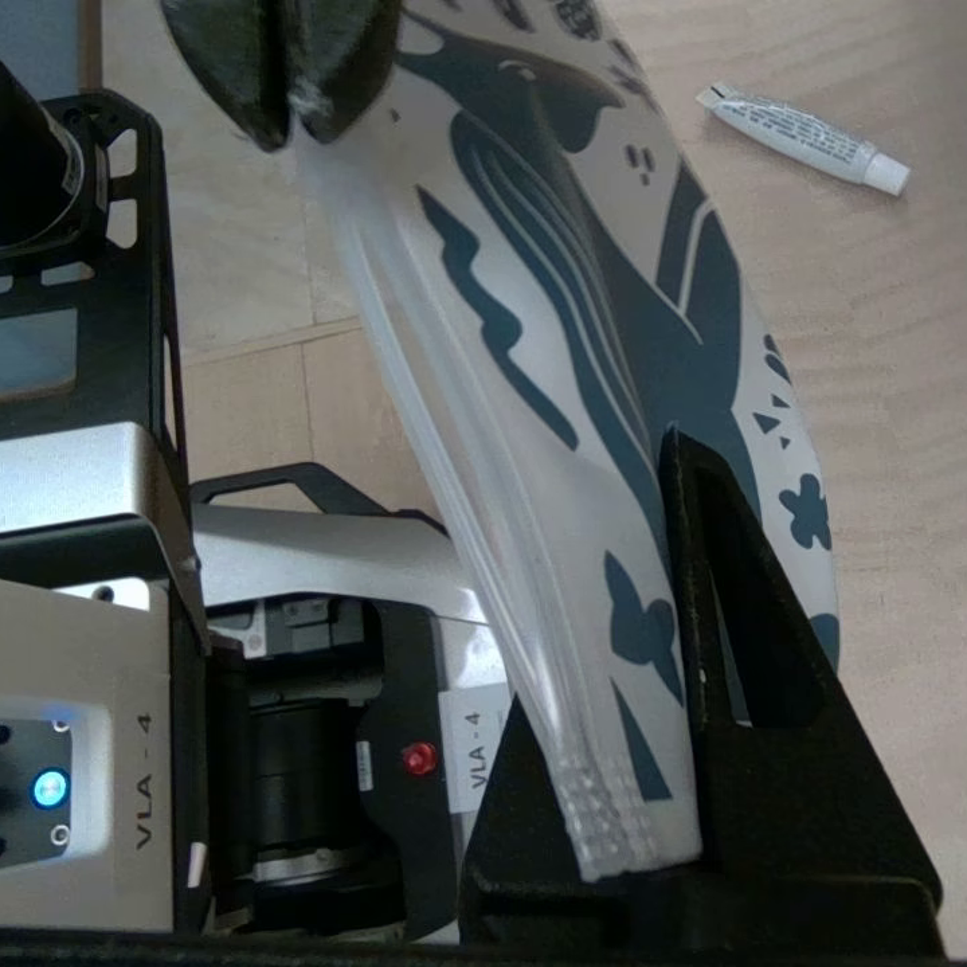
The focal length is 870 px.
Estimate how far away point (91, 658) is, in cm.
38.3
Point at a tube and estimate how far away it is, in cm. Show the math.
Position in the image: (786, 129)
Edge pixels: (701, 91), (904, 182)
Span in pixels = sqrt((904 - 701)**2 + (182 - 91)**2) = 222 px
True span ~ 7.8 cm
Depth = focal length * true span / span in pixels = 870 * 7.8 / 222 = 30.6 cm
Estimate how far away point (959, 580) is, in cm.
24.9
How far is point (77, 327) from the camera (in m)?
0.498
